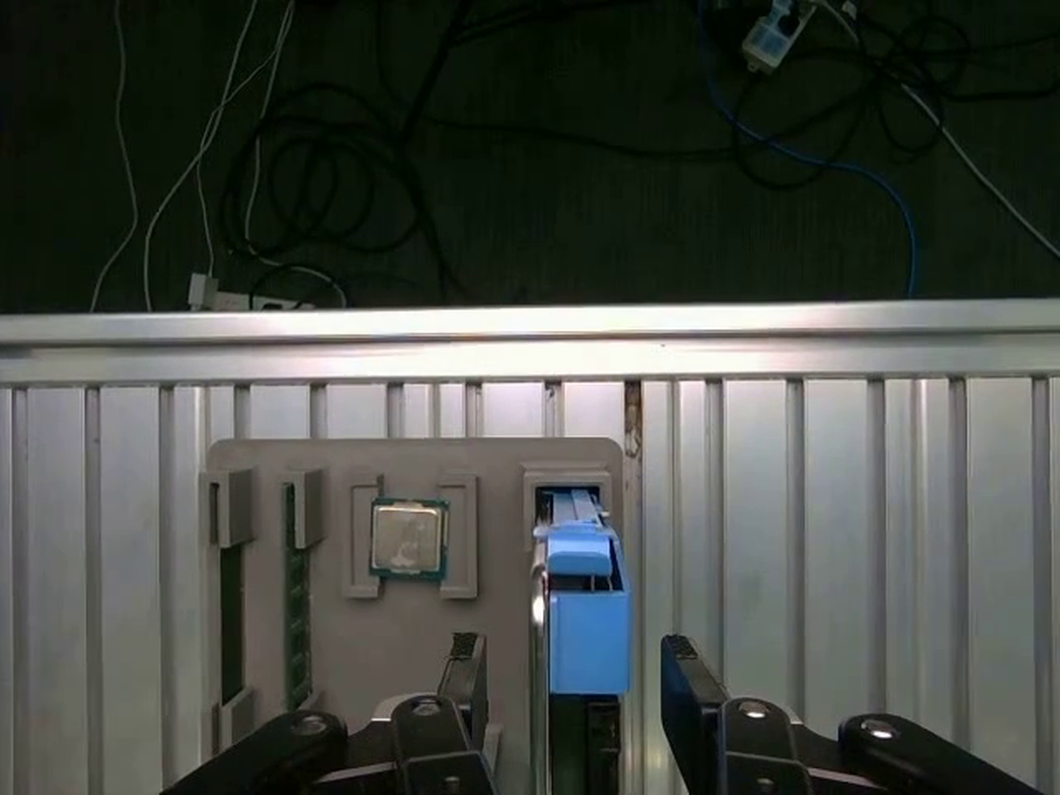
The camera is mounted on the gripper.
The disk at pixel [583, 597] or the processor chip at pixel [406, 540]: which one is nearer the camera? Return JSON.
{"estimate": "disk"}
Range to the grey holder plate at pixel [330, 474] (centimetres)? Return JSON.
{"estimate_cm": 32.2}
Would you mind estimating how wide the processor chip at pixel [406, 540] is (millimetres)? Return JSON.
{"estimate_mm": 36}
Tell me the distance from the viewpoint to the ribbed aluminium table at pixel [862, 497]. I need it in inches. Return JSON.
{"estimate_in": 12.7}
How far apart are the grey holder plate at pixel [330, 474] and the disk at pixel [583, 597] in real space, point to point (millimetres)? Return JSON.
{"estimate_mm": 191}
